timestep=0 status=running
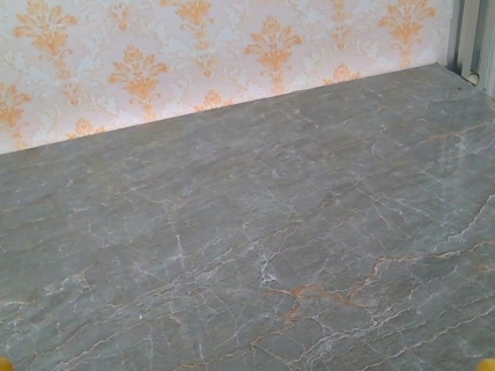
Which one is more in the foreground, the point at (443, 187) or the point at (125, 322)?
The point at (125, 322)
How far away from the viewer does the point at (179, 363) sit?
21.2 cm
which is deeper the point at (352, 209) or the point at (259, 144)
The point at (259, 144)
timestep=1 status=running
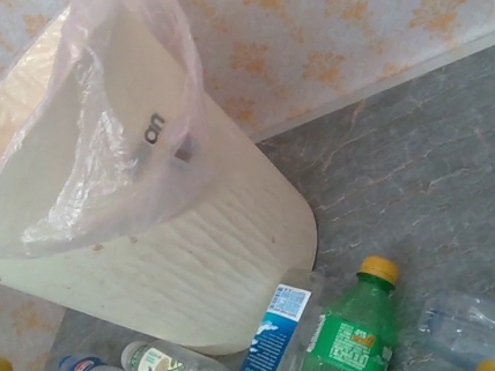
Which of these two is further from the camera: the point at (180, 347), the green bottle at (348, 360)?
The point at (180, 347)
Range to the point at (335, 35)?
54.4 cm
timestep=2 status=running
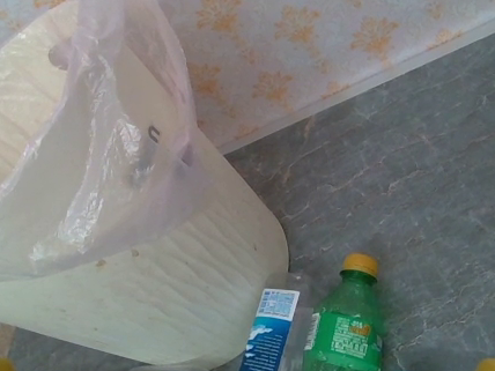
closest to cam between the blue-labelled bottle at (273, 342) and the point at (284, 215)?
The blue-labelled bottle at (273, 342)
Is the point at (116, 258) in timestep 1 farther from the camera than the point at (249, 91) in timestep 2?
No
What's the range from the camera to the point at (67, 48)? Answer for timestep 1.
26.3 cm
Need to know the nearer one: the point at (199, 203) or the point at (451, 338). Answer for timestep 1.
The point at (451, 338)
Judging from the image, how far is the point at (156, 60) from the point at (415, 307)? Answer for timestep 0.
35.6 cm
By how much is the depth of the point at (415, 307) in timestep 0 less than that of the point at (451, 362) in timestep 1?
9.3 cm
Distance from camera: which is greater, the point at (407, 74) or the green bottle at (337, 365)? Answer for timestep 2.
The point at (407, 74)
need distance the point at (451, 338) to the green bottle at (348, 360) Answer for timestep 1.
7.2 cm
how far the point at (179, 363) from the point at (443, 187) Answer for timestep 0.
19.8 cm
